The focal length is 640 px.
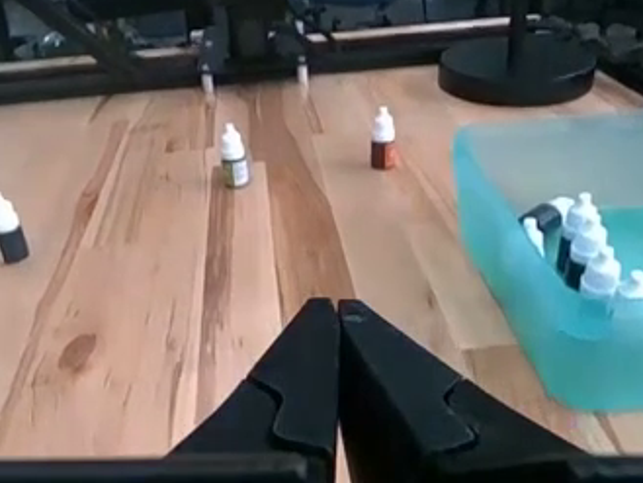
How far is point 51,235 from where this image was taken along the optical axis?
444 mm

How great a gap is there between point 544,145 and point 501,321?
13.4cm

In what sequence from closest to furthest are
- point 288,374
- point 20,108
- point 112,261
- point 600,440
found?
1. point 288,374
2. point 600,440
3. point 112,261
4. point 20,108

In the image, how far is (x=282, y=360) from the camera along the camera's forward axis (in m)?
0.080

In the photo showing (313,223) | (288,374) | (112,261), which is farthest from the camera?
(313,223)

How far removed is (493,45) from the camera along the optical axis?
695mm

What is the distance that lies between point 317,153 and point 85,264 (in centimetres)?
22.1

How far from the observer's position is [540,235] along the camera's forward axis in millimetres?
345

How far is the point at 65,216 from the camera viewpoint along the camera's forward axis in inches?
18.39

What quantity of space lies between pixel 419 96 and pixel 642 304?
1.400 feet

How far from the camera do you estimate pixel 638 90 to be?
24.75 inches

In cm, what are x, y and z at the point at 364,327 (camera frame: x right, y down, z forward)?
(0.6, 1.2, 9.2)

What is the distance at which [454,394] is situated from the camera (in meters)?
0.072

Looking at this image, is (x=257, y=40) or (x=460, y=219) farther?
(x=257, y=40)

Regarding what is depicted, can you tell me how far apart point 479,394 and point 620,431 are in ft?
0.784

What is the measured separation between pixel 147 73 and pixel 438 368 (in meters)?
0.712

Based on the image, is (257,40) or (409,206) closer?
(409,206)

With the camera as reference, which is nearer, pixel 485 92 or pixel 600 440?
pixel 600 440

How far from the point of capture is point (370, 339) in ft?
0.289

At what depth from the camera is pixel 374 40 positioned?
0.778m

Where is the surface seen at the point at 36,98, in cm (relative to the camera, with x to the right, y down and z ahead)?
(-33.2, -16.6, 71.2)

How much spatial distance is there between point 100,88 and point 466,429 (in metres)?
0.739

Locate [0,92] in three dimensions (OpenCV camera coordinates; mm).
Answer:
(-372, -172, 706)
